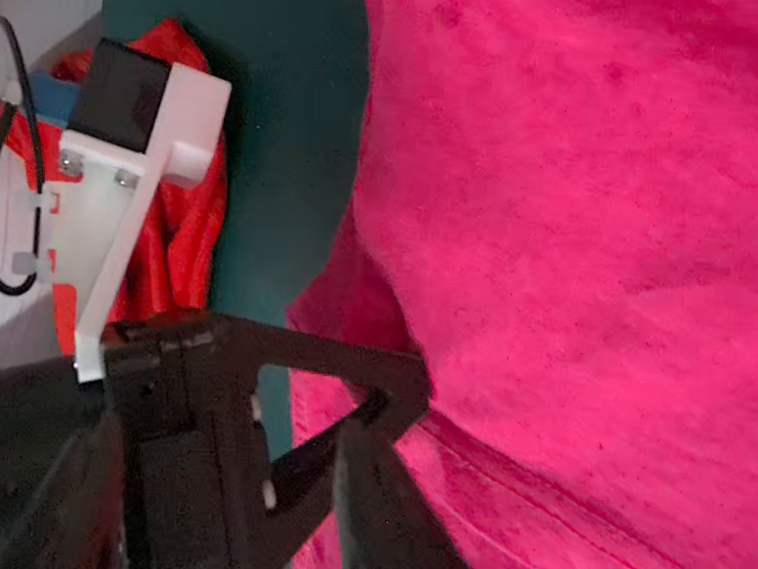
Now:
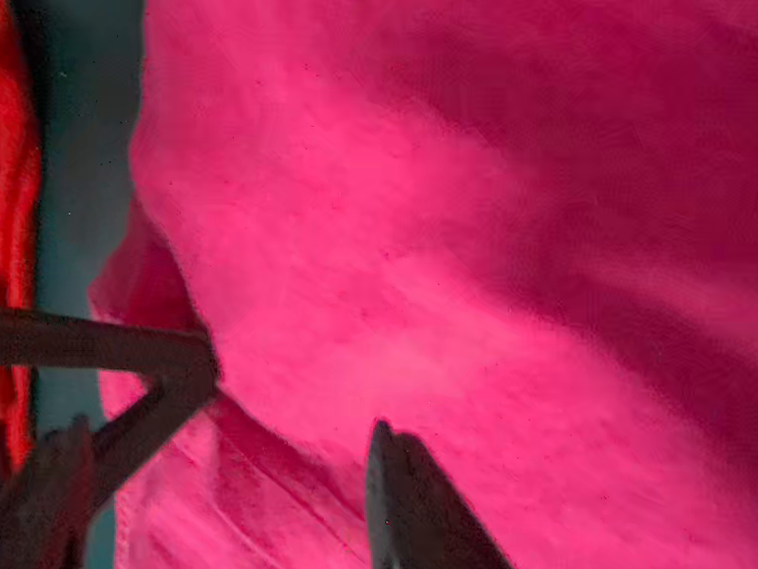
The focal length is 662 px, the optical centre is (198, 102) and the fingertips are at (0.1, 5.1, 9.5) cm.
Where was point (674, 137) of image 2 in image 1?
out of view
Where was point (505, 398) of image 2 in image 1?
[747, 413]
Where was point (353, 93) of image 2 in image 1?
[599, 154]
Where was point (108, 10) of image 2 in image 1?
[302, 73]
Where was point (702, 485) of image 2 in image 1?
out of view
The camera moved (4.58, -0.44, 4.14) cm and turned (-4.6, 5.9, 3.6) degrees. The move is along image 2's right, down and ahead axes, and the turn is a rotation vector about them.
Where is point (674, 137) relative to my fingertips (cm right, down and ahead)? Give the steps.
In image 1: out of view, so can't triangulate
Estimated depth ≈ 9.5 cm
Right of the camera = (x − centre x) × depth / focal length = (674 − 198) × 9.5 / 662 = 6.8 cm
Down from the camera = (y − centre y) × depth / focal length = (137 − 102) × 9.5 / 662 = 0.5 cm
Offset = (right, down, depth) − fingertips = (6.8, 0.5, 9.5) − (0.1, 5.1, 9.5) = (6.7, -4.6, 0.0) cm
Between the fingers? no
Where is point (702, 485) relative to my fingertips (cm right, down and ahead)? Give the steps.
In image 1: out of view, so can't triangulate
Estimated depth ≈ 9.5 cm
Right of the camera ≈ 7.2 cm
Down from the camera ≈ 5.1 cm
Offset = (right, down, depth) − fingertips = (7.2, 5.1, 9.5) − (0.1, 5.1, 9.5) = (7.1, 0.0, 0.0) cm
Between the fingers? no
